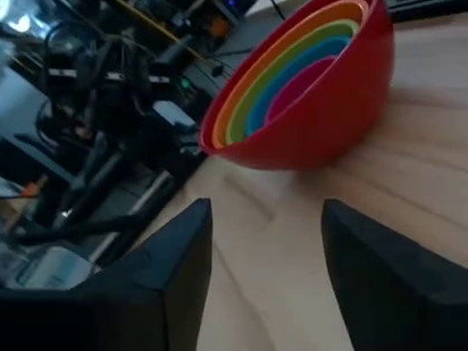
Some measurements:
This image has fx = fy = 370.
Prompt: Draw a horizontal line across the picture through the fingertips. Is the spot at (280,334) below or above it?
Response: below

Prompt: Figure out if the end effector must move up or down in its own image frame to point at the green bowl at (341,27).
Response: up

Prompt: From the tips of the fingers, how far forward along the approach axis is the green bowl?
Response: 33.0 cm

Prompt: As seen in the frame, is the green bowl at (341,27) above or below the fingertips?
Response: above

